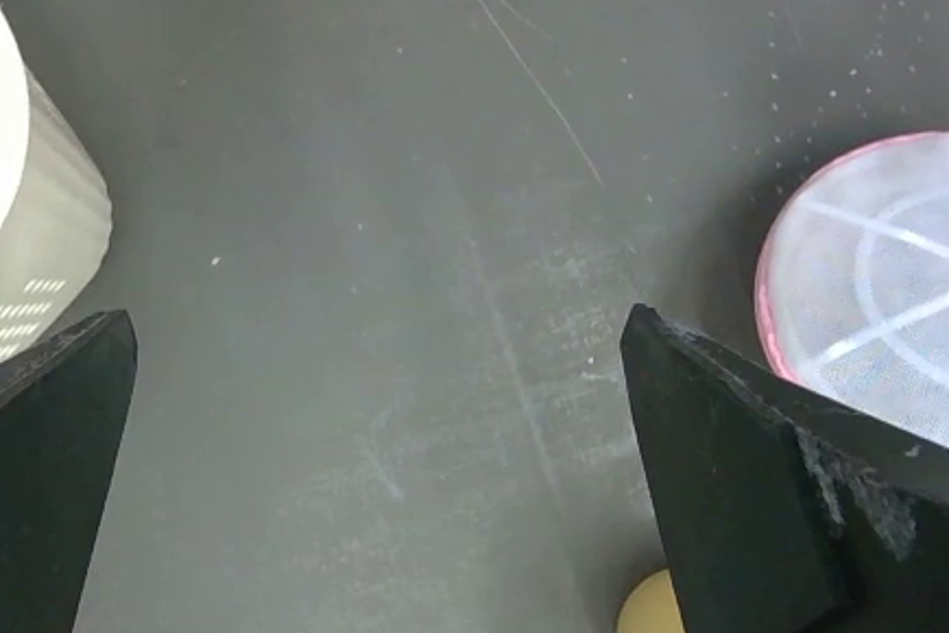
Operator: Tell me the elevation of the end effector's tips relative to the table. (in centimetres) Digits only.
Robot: 21.9
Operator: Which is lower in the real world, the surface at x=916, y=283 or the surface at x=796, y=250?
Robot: surface at x=796, y=250
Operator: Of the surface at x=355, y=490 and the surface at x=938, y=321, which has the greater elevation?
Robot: surface at x=938, y=321
